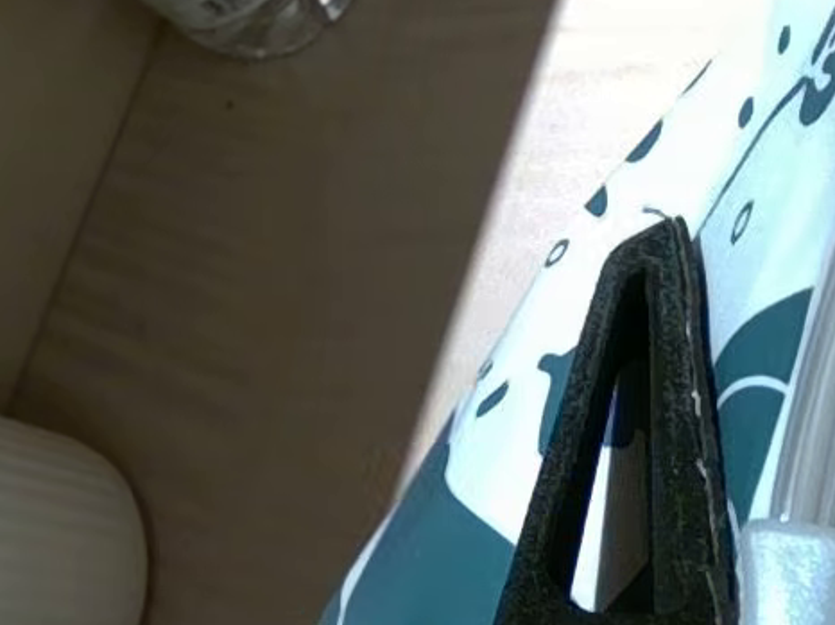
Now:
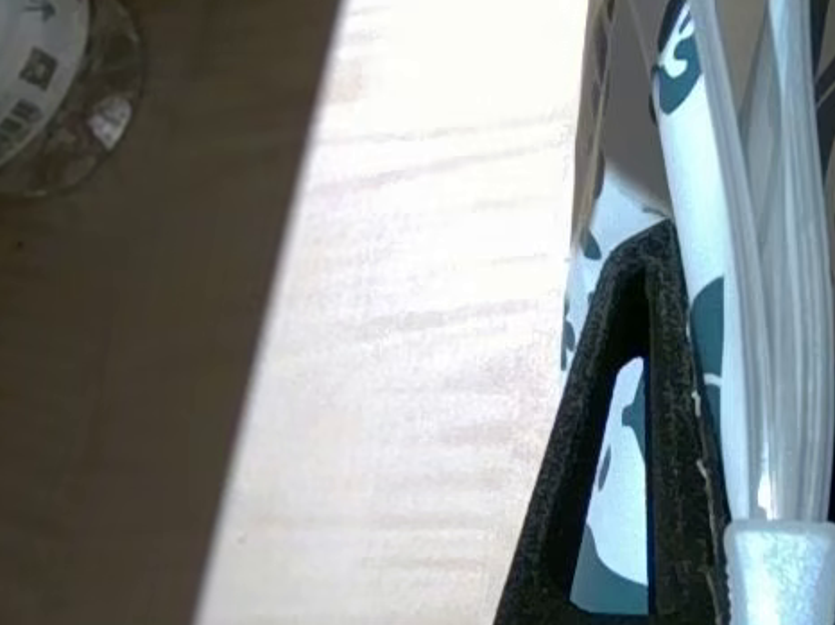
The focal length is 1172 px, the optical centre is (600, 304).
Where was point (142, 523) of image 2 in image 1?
[347, 384]
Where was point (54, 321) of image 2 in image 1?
[265, 181]
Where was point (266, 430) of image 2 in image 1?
[484, 305]
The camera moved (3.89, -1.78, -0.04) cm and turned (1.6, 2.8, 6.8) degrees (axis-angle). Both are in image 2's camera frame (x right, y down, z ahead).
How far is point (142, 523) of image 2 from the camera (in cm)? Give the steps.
In image 1: (347, 384)
Lens distortion: small
Corrected for the turn = (347, 384) rotated by (-1.6, -2.8, -6.8) degrees = (299, 451)
Disparity in x = 299 - 142 = 157 px
Pixels from centre = 299 - 600 = -301 px
Depth = (focal length * move right - pixels from centre * move ahead) / disparity = (1172 * 3.89 - (-301) * (-0.04)) / 157 = (4559.08 - 12.04) / 157 = 4547.04 / 157 = 29.0 cm
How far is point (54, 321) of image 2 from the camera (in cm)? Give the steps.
In image 1: (265, 181)
Lens distortion: small
Corrected for the turn = (265, 181) rotated by (-1.6, -2.8, -6.8) degrees = (192, 257)
Disparity in x = 192 - 54 = 138 px
Pixels from centre = 192 - 600 = -408 px
Depth = (focal length * move right - pixels from centre * move ahead) / disparity = (1172 * 3.89 - (-408) * (-0.04)) / 138 = (4559.08 - 16.32) / 138 = 4542.76 / 138 = 32.9 cm
